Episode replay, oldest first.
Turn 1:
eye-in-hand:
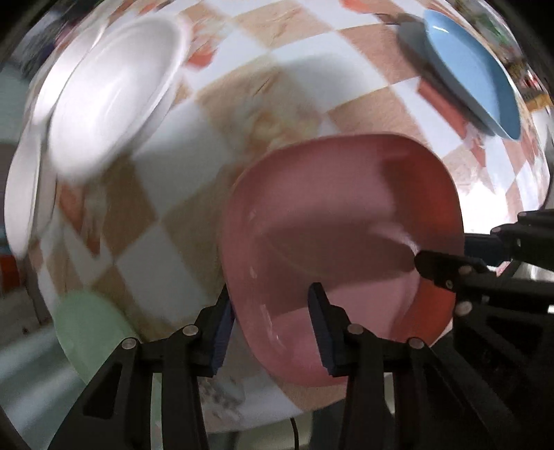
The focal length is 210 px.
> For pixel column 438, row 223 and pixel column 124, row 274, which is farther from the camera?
pixel column 124, row 274
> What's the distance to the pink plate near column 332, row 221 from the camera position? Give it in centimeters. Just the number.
12.5
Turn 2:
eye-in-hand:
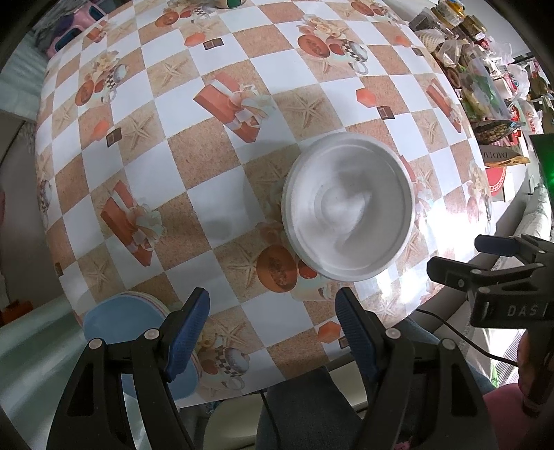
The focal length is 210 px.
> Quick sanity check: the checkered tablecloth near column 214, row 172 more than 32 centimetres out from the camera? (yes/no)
No.
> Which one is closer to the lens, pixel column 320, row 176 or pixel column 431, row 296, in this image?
pixel column 320, row 176
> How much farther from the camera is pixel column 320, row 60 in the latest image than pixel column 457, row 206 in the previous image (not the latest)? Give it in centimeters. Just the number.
12.4
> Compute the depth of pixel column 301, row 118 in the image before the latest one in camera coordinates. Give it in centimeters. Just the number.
13.1
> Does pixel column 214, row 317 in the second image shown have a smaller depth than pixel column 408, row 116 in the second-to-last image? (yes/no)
No.
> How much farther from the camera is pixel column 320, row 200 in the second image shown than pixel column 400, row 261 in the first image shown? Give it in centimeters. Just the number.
9.7
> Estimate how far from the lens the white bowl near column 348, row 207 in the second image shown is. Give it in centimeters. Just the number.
22.7
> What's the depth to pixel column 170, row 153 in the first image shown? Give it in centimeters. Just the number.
13.4
